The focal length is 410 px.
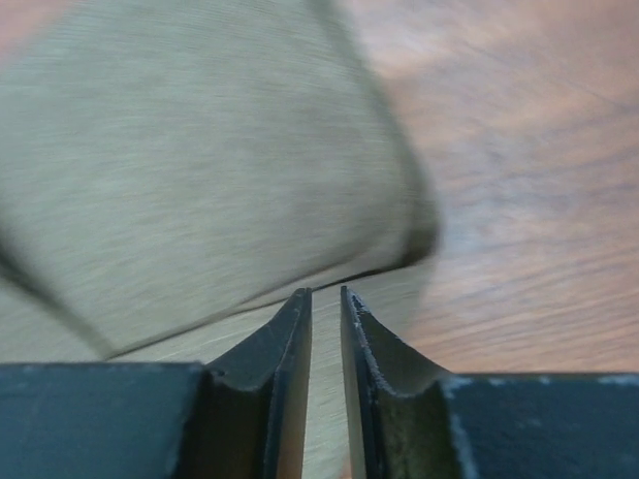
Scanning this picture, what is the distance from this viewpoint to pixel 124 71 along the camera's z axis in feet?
0.568

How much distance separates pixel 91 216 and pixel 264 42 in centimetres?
11.5

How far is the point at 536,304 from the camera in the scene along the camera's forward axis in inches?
7.19

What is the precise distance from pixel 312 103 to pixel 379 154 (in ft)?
0.114

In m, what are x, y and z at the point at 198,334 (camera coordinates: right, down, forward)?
(-0.062, 0.049, 0.208)

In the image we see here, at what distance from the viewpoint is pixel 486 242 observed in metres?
0.177

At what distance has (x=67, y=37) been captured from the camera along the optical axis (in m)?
0.172

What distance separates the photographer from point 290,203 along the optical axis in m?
0.182

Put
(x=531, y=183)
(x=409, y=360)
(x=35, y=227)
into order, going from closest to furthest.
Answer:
(x=409, y=360)
(x=531, y=183)
(x=35, y=227)

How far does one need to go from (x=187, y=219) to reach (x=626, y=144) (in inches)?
7.42

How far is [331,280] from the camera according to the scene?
0.191m

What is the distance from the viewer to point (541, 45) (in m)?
0.152

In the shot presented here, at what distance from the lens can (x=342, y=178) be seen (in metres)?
0.176

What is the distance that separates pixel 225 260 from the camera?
0.194 m

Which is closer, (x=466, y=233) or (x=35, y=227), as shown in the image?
(x=466, y=233)

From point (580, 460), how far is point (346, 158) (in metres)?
0.153

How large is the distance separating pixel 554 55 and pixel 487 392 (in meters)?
0.164

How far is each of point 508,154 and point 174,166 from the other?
14.3 centimetres

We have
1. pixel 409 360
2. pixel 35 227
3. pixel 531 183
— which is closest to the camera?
pixel 409 360

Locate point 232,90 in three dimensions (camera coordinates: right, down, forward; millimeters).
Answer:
(-36, -62, 170)

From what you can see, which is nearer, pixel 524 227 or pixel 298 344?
pixel 298 344

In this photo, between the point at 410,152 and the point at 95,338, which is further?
the point at 95,338

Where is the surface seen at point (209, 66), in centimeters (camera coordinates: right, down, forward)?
(-4.5, -7.1, 16.8)
